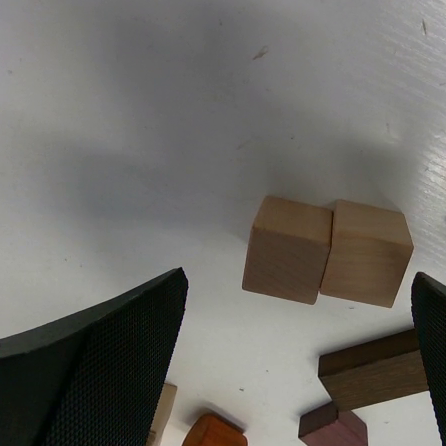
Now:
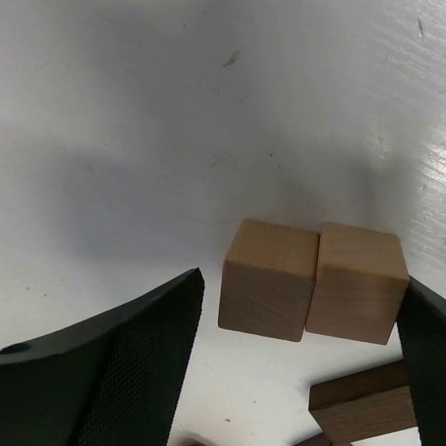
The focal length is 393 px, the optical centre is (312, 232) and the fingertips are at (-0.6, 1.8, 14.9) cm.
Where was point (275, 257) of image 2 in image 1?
[295, 226]
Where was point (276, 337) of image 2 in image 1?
[293, 299]
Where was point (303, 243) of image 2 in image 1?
[319, 216]
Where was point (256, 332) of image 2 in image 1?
[275, 294]
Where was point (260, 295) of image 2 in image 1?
[281, 259]
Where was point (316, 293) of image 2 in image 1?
[331, 258]
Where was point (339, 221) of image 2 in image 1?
[351, 199]
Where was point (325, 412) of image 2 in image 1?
[333, 378]
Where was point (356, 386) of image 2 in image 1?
[363, 354]
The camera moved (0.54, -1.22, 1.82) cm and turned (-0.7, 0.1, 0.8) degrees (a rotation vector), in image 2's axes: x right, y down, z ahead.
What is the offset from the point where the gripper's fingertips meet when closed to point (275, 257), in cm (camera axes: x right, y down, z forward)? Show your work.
In image 1: (295, 226)
Lens distortion: small
Without the rotation = (295, 226) rotated by (0.7, -0.1, -0.8) degrees = (294, 221)
Parallax in y = 221 − 257 = -36 px
Pixels from centre = 221 − 232 = -11 px
Depth = (focal length × move down − pixels from centre × move ahead) / parallax = (393 × (-1.22) − (-11) × 1.82) / (-36) = (-479.46 − (-20.02)) / (-36) = -459.44 / (-36) = 12.8 cm
Right of the camera = (x − centre x) × depth / focal length = (275 − 312) × 12.8 / 393 = -1.2 cm
Down from the camera = (y − centre y) × depth / focal length = (257 − 232) × 12.8 / 393 = 0.8 cm
Offset = (right, down, depth) − fingertips = (-1.2, 0.8, 12.8) − (-0.6, 1.8, 14.9) = (-0.6, -1.0, -2.1) cm
Between the fingers? no
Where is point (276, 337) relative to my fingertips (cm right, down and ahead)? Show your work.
In image 1: (293, 299)
Lens distortion: small
Without the rotation = (293, 299) rotated by (0.7, -0.1, -0.8) degrees = (293, 294)
Parallax in y = 294 − 337 = -43 px
Pixels from centre = 294 − 232 = 62 px
Depth = (focal length × move down − pixels from centre × move ahead) / parallax = (393 × (-1.22) − 62 × 1.82) / (-43) = (-479.46 − 112.84) / (-43) = -592.3 / (-43) = 13.8 cm
Right of the camera = (x − centre x) × depth / focal length = (276 − 312) × 13.8 / 393 = -1.3 cm
Down from the camera = (y − centre y) × depth / focal length = (337 − 232) × 13.8 / 393 = 3.7 cm
Offset = (right, down, depth) − fingertips = (-1.3, 3.7, 13.8) − (-0.6, 1.8, 14.9) = (-0.7, 1.9, -1.1) cm
Between the fingers? yes
